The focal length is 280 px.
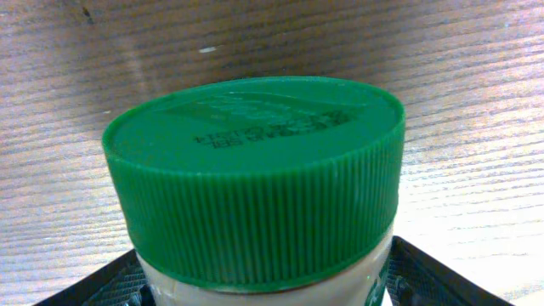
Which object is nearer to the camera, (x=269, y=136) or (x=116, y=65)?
(x=269, y=136)

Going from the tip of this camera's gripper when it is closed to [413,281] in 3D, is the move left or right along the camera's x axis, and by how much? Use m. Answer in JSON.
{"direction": "right", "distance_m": 0.039}

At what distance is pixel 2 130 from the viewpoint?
0.101m

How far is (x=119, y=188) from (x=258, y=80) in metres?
0.054

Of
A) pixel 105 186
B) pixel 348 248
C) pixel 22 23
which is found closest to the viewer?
pixel 348 248

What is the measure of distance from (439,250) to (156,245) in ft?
0.423

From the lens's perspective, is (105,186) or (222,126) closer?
(222,126)

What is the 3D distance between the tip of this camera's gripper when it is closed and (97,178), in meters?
0.076

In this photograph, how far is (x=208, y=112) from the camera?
8.1 cm

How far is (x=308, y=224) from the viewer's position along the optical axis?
58 millimetres

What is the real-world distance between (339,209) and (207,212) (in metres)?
0.028

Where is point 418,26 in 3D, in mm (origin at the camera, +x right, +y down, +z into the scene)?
(46, -40, 87)

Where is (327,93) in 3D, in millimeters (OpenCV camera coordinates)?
(17, -19, 88)

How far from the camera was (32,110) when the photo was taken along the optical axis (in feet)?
0.320

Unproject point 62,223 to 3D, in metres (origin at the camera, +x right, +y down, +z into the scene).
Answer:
(-0.093, 0.031, 0.120)

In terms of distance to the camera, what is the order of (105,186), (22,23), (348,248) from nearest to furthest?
(348,248), (22,23), (105,186)

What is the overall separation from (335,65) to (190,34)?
0.048m

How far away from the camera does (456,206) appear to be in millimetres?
119

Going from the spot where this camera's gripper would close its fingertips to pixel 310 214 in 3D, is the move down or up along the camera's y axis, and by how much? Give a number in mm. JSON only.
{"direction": "up", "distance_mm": 21}

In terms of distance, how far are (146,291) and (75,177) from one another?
0.061m

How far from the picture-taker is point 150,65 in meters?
0.091

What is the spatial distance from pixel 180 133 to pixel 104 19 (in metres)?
0.048

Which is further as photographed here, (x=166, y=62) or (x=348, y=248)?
(x=166, y=62)

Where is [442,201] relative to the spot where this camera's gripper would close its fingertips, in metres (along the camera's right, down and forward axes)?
(0.073, -0.013, 0.023)

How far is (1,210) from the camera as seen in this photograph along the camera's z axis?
117mm

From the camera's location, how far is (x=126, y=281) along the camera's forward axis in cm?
7.1

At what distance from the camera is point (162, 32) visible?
8.7 cm
